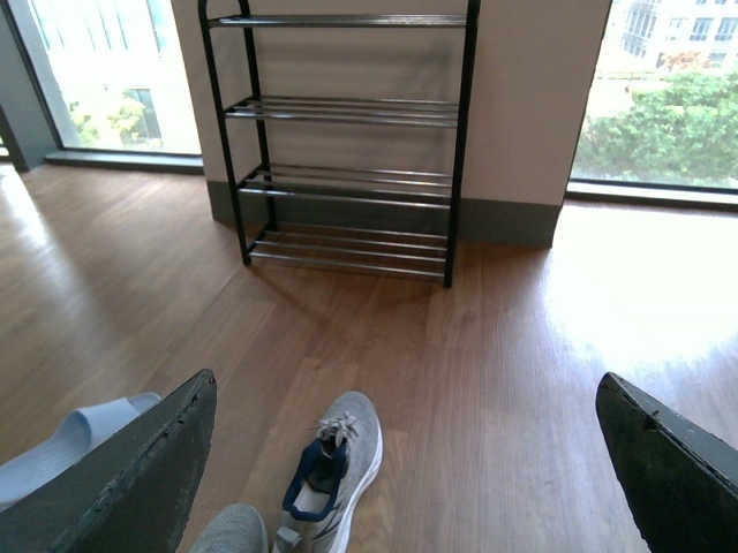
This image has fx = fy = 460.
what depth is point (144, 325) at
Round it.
91 centimetres
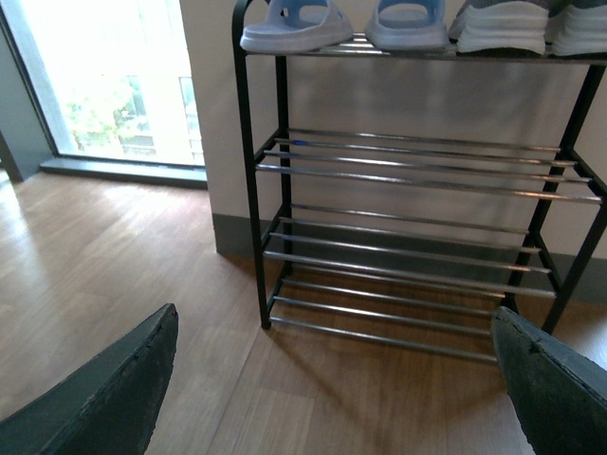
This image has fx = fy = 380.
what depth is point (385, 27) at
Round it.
46 centimetres
